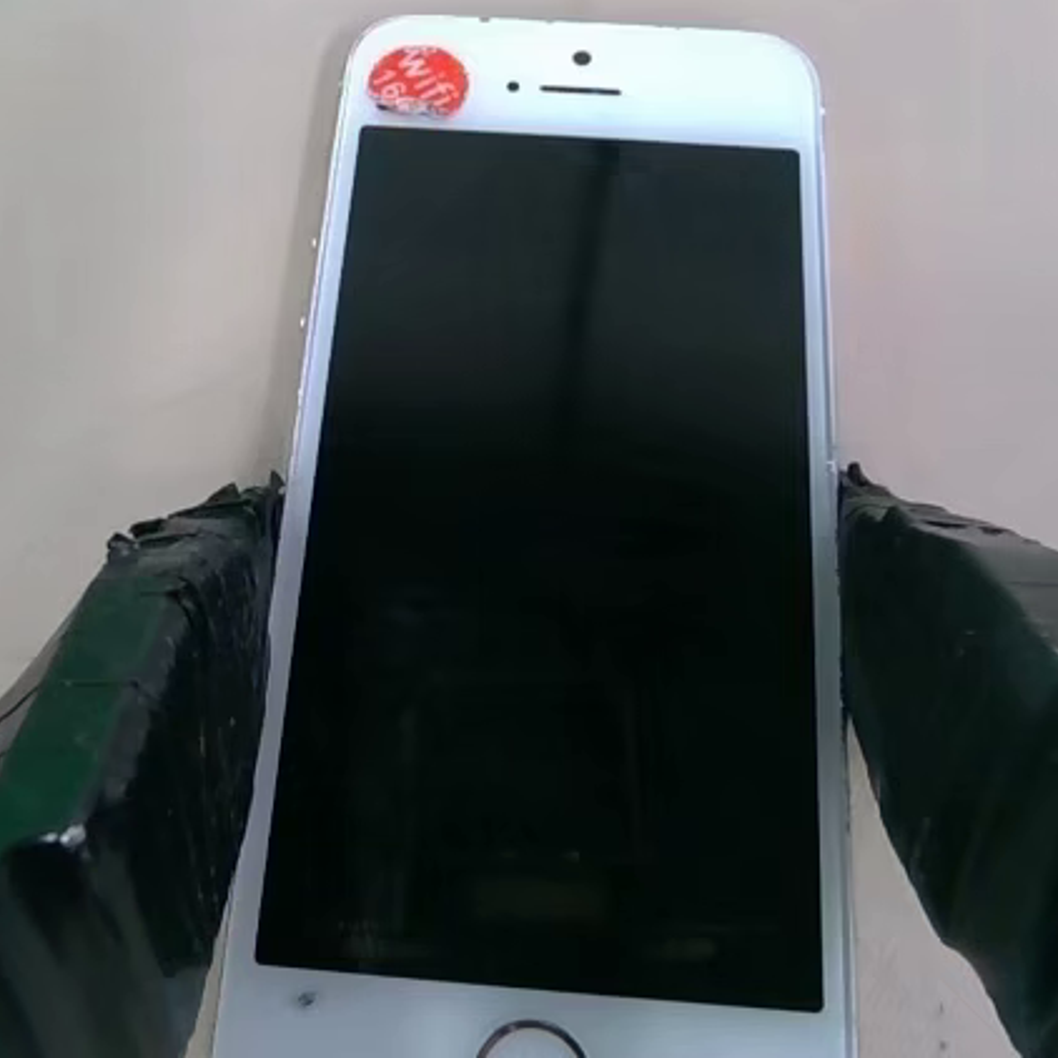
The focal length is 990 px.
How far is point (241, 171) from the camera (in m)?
0.12
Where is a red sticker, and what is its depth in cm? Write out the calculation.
Location: (412, 76)
Edge pixels: (370, 74), (467, 86)
Size in pixels = sqrt((467 - 370)^2 + (86 - 74)^2) = 98 px
Real size: about 1.2 cm
Distance = focal length * real size / size in pixels = 990 * 1.2 / 98 = 12.1 cm
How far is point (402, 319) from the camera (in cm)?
10.6
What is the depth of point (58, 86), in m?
0.13
